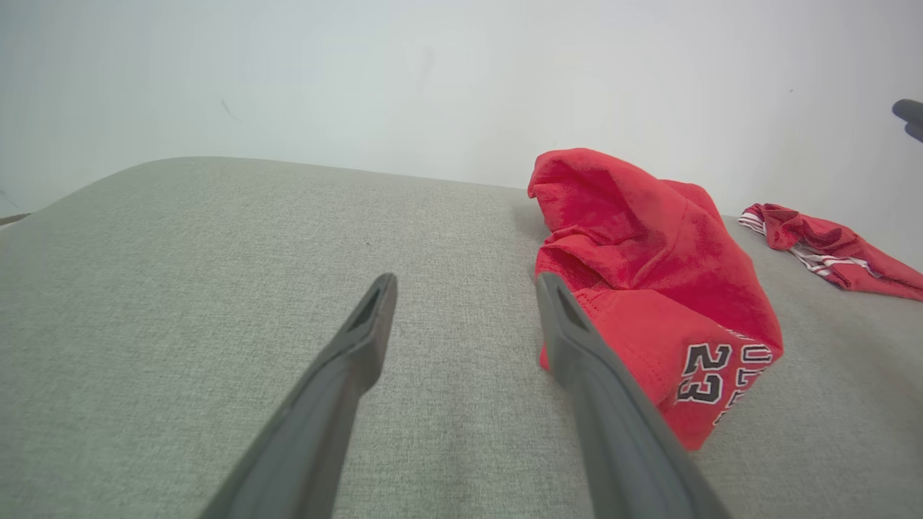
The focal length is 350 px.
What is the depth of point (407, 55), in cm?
51.0
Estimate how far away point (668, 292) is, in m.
0.216
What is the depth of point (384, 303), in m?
0.094
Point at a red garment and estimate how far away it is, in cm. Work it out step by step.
Location: (645, 256)
Opposite edges: (551, 152), (751, 384)
Apparent span = √((751 - 551)² + (384 - 152)²) = 306 px
Real span ≈ 20.3 cm
Distance from the camera = focal length × real span / apparent span = 350 × 20.3 / 306 = 23.2 cm
